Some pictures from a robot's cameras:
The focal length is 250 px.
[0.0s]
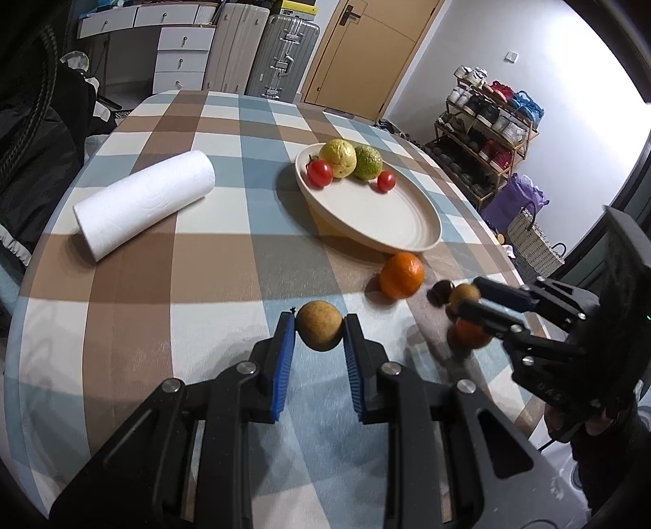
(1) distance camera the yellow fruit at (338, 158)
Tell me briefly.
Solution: The depth is 28.0 cm.
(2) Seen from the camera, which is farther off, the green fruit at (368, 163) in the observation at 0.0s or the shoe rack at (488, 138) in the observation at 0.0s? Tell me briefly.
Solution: The shoe rack is further.
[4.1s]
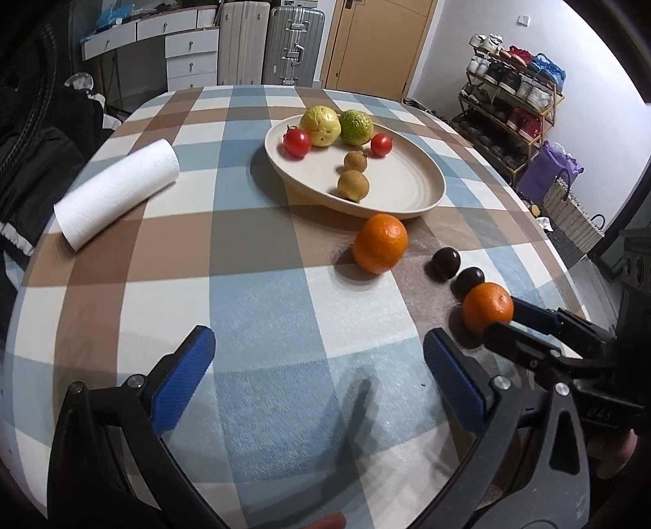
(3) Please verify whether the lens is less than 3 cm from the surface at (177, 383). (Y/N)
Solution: N
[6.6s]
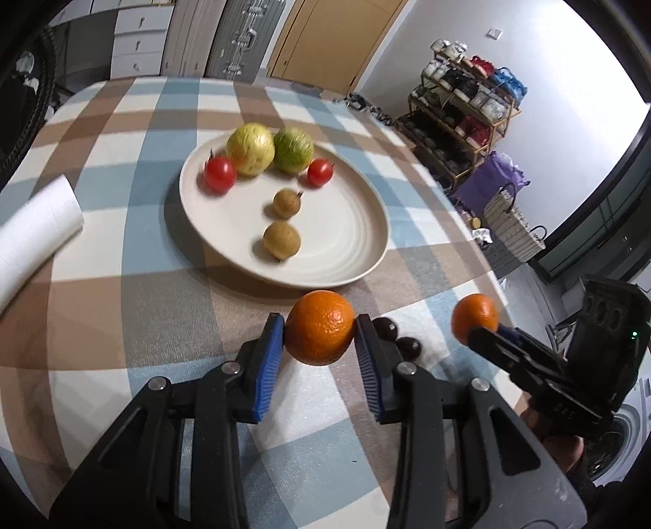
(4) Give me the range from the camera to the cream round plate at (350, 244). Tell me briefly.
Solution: 23.5 cm from the camera.
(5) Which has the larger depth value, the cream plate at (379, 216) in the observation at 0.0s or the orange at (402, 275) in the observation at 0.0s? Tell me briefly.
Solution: The cream plate, by depth.
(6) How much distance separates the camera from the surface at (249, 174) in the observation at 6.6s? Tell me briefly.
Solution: 22.5 cm.
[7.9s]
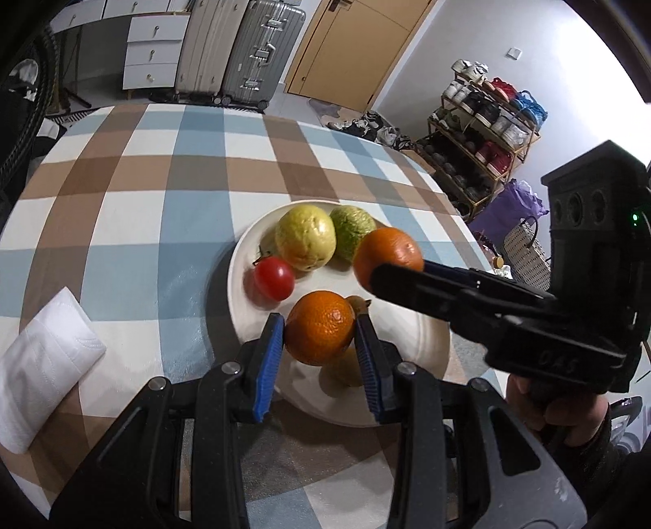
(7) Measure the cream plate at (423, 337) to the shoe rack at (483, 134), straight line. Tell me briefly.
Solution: About 163.6 cm, straight-line.
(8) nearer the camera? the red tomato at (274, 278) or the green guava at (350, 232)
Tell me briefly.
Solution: Closer: the red tomato
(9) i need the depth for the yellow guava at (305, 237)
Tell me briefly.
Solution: The camera is 17.5 cm from the yellow guava at (305, 237).
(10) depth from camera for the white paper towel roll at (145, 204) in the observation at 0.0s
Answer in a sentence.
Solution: The white paper towel roll at (145, 204) in the observation at 0.0s sits about 14.9 cm away.
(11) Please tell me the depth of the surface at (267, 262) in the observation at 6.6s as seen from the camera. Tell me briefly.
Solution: The depth is 18.6 cm.
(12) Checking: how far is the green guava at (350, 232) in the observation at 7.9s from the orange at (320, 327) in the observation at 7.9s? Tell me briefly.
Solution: I'd say 10.9 cm.
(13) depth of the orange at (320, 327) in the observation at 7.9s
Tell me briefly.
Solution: 11.1 cm from the camera.
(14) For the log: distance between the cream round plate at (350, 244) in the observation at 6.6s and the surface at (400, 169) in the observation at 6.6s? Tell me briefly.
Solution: Roughly 25.5 cm in a straight line.
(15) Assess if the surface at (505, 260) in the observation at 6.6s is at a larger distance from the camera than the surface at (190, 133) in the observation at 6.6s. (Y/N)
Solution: Y
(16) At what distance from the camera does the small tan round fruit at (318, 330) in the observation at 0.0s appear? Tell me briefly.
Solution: It's 11.5 cm away.
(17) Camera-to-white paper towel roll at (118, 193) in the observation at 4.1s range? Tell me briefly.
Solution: Roughly 15.1 cm.
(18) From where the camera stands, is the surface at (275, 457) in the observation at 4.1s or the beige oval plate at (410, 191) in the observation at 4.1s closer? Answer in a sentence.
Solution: The surface at (275, 457) in the observation at 4.1s is in front.
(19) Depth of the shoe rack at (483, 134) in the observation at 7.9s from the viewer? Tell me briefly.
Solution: Its depth is about 121.7 cm.
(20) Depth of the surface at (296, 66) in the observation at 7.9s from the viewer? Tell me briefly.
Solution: Estimated at 163.8 cm.
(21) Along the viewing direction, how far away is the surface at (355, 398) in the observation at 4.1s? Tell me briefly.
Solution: About 12.5 cm.
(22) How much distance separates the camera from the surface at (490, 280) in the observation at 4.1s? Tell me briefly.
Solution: Close to 20.2 cm.
